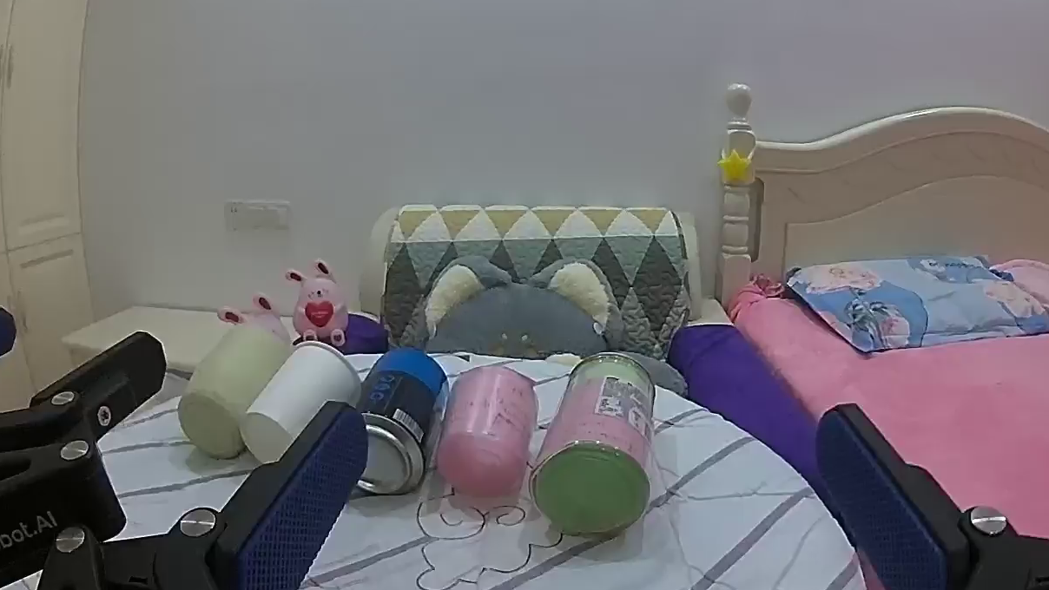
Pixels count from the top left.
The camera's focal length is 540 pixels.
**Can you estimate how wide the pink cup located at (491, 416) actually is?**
Approximately 5 centimetres.

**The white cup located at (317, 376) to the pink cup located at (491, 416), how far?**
Approximately 14 centimetres.

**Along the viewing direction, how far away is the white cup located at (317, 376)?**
34 centimetres, roughly.

